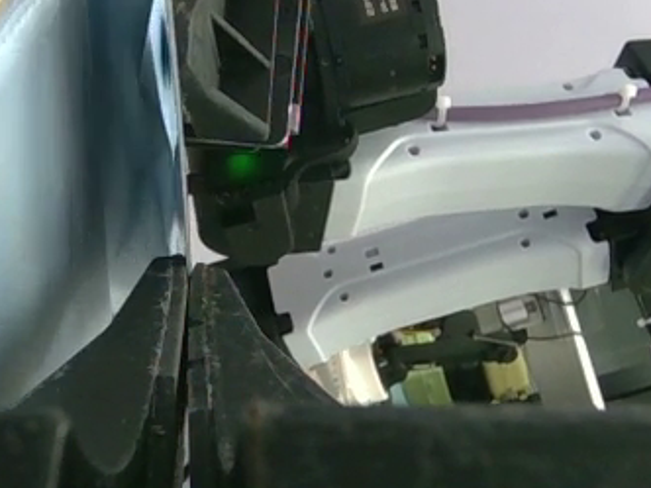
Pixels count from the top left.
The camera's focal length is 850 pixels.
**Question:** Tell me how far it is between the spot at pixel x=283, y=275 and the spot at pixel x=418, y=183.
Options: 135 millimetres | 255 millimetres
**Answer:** 135 millimetres

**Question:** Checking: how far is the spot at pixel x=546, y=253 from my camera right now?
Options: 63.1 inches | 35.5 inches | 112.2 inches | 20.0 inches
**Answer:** 20.0 inches

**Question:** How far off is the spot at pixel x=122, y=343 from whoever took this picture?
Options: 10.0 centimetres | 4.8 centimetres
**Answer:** 10.0 centimetres

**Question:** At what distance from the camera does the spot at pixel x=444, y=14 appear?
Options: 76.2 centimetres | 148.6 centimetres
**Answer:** 76.2 centimetres

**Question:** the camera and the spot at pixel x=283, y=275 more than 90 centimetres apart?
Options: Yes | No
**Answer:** No

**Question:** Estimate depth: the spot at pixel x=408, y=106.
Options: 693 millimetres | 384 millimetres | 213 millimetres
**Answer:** 384 millimetres

